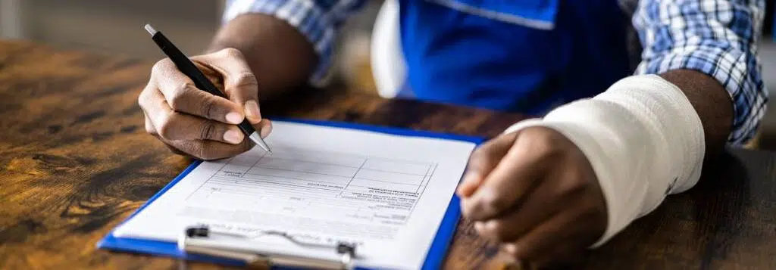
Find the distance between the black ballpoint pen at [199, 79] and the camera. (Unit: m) approx. 0.990m
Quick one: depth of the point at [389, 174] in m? approx. 0.966m
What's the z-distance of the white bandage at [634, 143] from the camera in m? approx. 0.846m
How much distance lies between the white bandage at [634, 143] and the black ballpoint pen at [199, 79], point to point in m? approx. 0.341m
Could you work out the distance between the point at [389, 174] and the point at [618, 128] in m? approx. 0.196m
